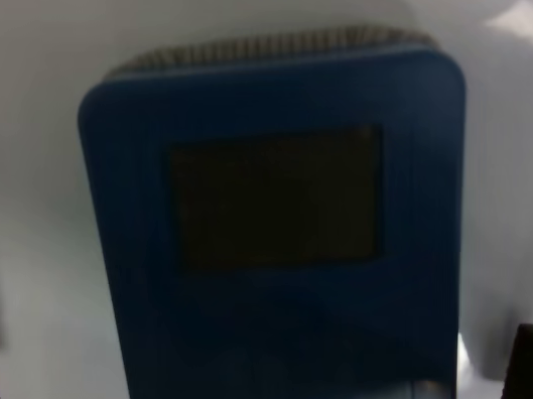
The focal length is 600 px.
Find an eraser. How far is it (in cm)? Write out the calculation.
Pixel: (275, 277)
Endpoints: (103, 251), (459, 251)
Size in the image = 459 - 103 = 356 px
True size ≈ 5.4 cm
Distance from the camera = focal length · true size / size in the image = 600 · 5.4 / 356 = 9.1 cm
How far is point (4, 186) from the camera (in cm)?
12.0
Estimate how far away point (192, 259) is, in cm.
9.5
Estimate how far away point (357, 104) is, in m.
0.085
